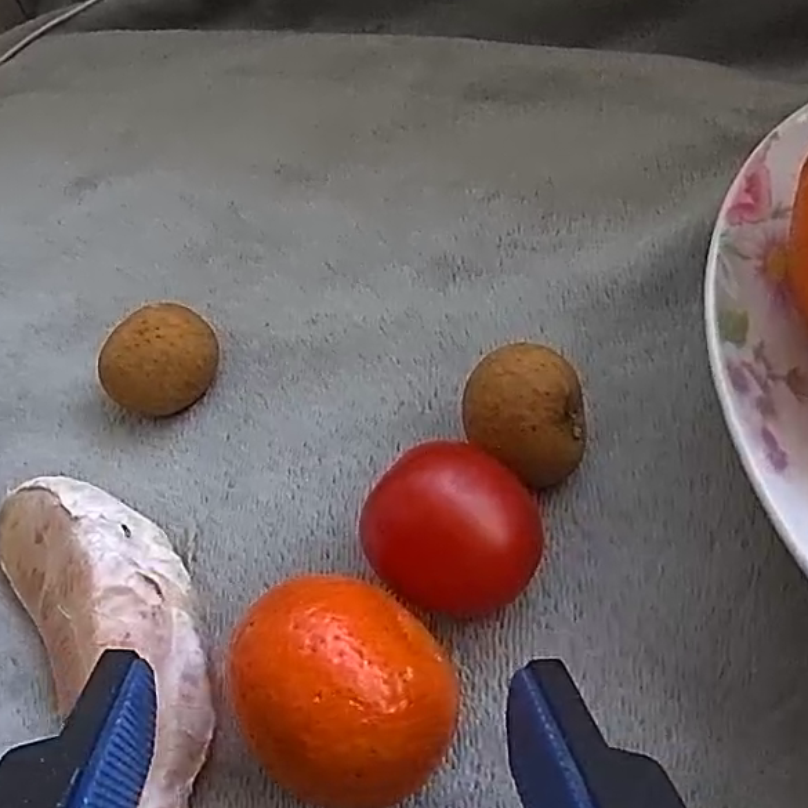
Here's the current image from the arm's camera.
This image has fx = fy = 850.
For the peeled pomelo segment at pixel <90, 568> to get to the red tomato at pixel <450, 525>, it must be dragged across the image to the right.
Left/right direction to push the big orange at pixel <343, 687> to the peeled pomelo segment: left.
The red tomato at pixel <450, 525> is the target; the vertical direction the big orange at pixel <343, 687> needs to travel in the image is up.
